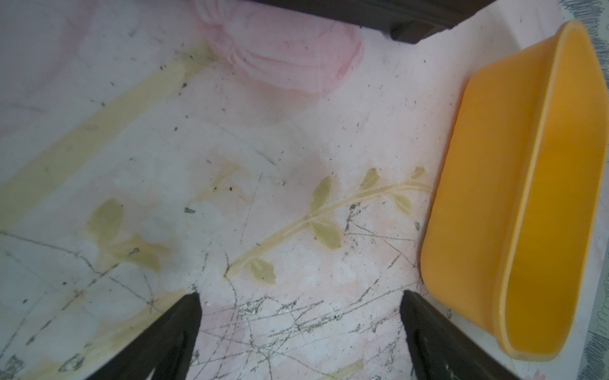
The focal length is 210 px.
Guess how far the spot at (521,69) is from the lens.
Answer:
6.4 in
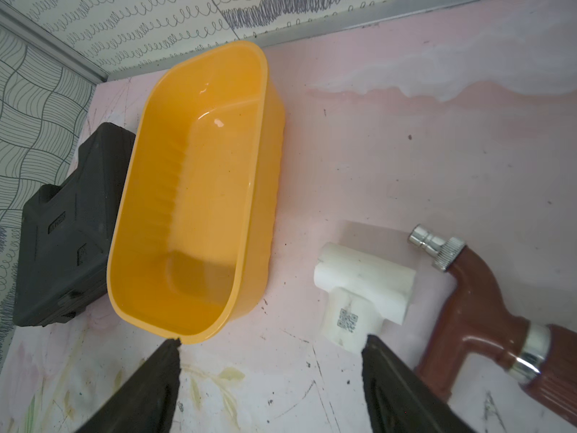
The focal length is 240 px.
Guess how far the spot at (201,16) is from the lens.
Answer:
12.5 in
